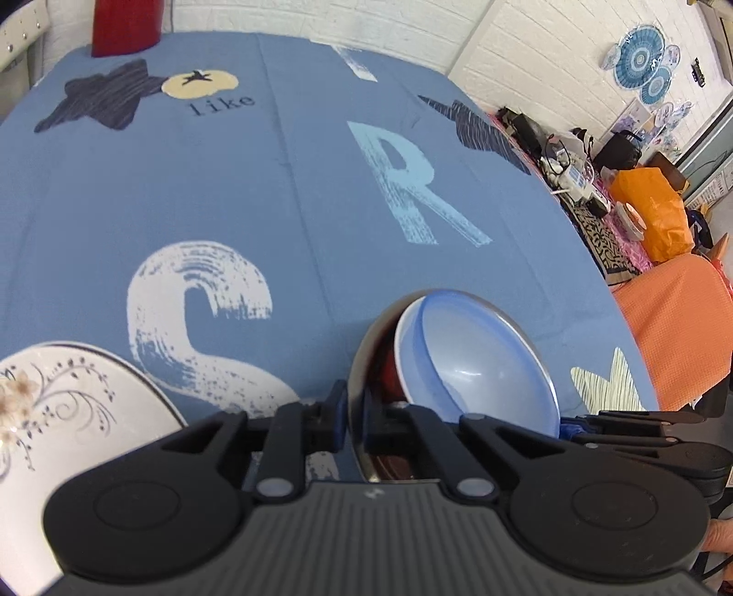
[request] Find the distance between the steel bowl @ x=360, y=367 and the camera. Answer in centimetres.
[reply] 14.4 cm
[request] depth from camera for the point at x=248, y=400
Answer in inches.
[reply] 7.4 in
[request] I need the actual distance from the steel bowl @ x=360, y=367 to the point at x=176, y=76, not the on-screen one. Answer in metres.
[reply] 0.467 m
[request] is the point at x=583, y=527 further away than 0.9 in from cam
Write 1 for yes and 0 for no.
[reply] 1
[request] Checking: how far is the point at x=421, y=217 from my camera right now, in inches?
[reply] 13.2 in
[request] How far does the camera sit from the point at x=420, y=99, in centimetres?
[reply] 52.7 cm
